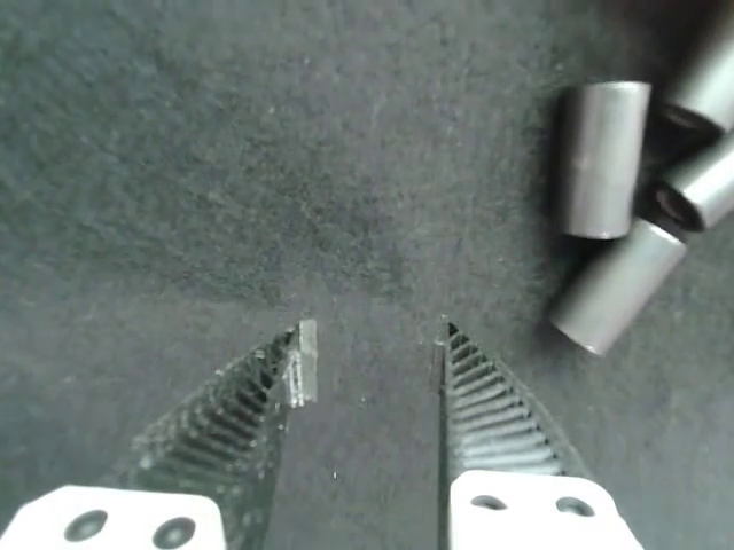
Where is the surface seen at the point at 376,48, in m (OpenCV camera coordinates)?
(0.004, -0.048, 0.114)

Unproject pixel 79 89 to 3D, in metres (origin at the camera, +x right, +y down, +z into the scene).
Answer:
(-0.058, -0.037, 0.109)

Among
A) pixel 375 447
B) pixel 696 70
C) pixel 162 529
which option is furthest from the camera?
pixel 375 447

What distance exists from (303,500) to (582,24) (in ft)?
0.448

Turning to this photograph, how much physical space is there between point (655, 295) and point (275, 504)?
0.115 metres

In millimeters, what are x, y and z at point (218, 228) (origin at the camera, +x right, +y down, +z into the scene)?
(-32, -9, 120)

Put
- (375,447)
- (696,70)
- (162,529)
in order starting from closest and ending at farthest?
(162,529)
(696,70)
(375,447)

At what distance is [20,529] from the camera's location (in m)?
0.067

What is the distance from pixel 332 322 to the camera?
12.9 cm

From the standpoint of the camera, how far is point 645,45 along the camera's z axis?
0.398 feet

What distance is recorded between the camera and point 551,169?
0.126 m

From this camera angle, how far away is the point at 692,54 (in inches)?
4.46

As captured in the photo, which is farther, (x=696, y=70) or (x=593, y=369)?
(x=593, y=369)

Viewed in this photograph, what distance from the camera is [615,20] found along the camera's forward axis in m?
0.119

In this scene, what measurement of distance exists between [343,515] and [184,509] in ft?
0.270

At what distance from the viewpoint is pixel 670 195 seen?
0.393ft

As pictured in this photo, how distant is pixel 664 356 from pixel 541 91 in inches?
3.15

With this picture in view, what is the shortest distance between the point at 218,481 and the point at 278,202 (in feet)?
0.204

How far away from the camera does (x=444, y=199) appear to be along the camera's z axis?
125 mm

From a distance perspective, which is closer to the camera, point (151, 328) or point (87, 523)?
point (87, 523)

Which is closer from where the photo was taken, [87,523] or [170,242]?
[87,523]

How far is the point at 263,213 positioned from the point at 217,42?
0.122ft

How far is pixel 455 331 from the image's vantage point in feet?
0.399
